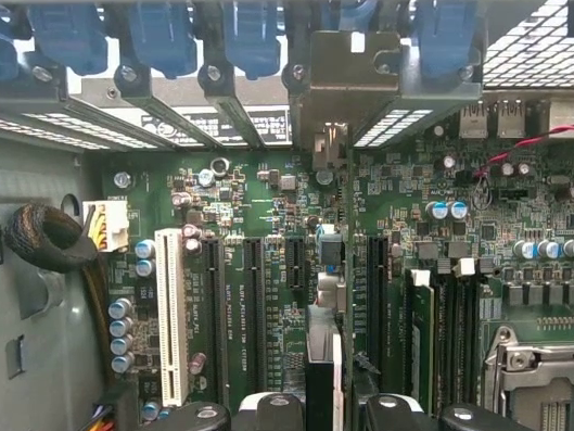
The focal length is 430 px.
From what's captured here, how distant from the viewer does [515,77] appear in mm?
161

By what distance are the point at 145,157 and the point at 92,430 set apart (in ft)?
0.42

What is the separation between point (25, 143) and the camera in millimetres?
169

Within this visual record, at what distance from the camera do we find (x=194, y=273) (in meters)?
0.21

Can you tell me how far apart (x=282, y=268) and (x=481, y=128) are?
0.381 feet

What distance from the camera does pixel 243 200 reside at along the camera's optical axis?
21.5cm

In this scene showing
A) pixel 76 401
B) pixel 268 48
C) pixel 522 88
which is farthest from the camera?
pixel 76 401

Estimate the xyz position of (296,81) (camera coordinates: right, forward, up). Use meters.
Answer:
(0.002, 0.104, 0.032)

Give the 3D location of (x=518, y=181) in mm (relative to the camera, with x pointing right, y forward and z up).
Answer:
(116, 209, 17)

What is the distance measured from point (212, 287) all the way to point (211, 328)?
21 mm

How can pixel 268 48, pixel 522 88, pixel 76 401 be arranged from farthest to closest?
pixel 76 401
pixel 522 88
pixel 268 48

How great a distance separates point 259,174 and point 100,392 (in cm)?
13.6

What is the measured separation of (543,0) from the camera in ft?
0.21

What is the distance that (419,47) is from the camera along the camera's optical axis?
0.10 meters

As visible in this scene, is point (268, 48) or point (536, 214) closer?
point (268, 48)

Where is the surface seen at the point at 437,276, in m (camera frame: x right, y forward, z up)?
(0.073, 0.201, -0.029)

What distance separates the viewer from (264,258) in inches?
8.46

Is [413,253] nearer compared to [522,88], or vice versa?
[522,88]

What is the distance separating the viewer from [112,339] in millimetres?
215

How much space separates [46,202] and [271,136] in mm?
103

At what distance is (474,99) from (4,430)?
0.19 meters

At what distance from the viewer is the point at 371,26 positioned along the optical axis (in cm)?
9.9
